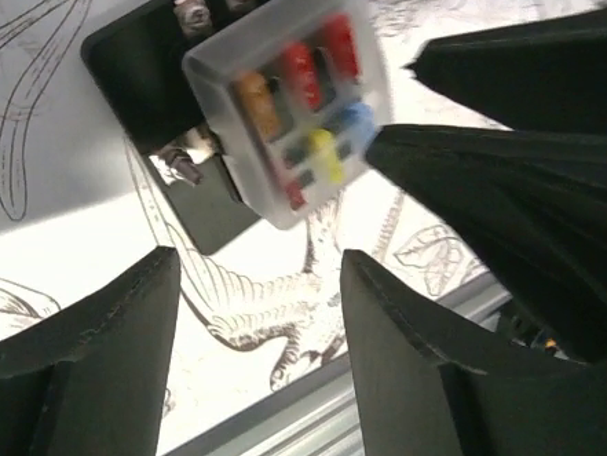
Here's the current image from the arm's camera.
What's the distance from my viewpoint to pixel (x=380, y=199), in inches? 9.5 inches
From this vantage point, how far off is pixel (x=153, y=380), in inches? 4.6 inches
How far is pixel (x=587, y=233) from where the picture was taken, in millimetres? 121 millimetres
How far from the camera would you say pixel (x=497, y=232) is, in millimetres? 139 millimetres
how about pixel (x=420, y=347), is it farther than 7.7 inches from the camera no
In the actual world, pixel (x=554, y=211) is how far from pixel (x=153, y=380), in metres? 0.094 metres
